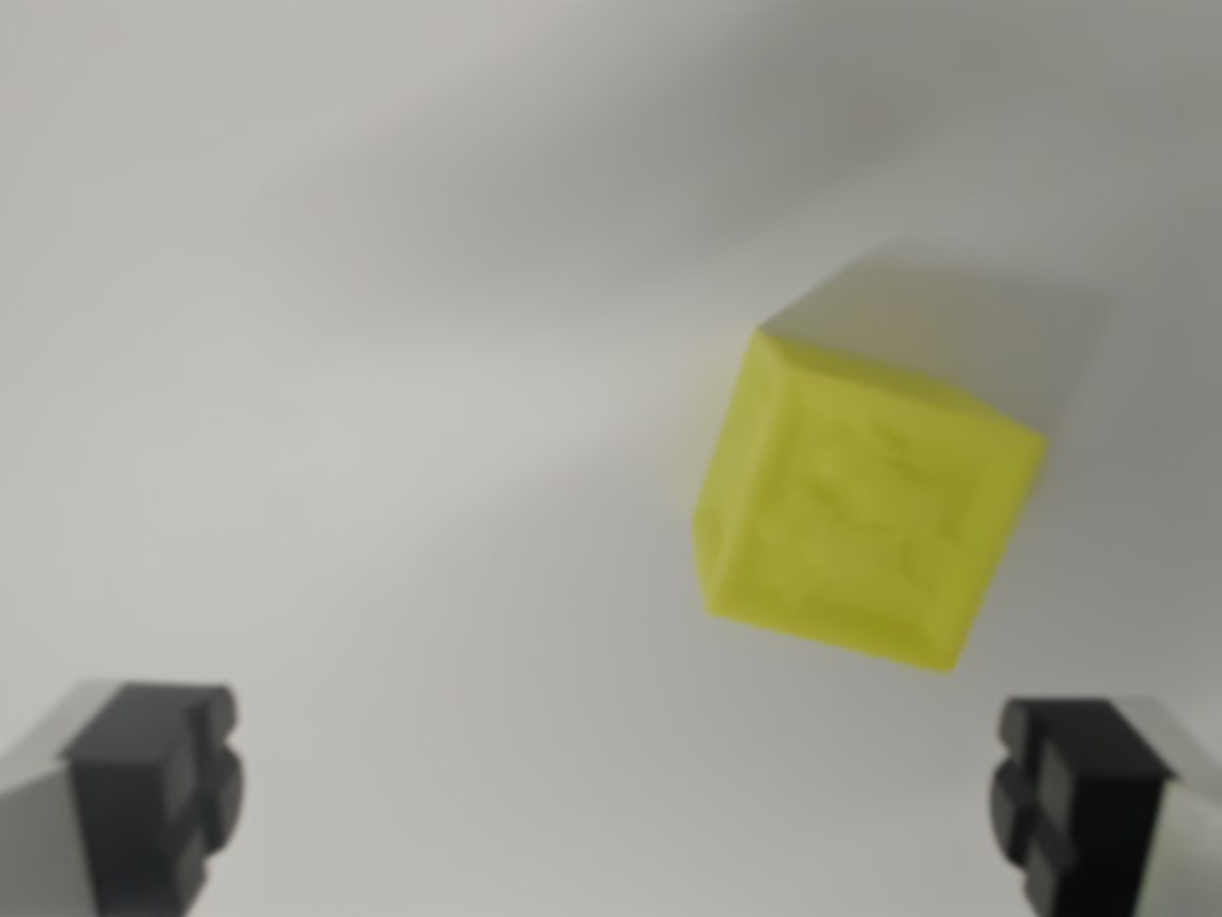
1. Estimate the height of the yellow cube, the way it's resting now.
approx. 2.1 in
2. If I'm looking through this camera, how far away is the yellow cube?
approx. 7.8 in
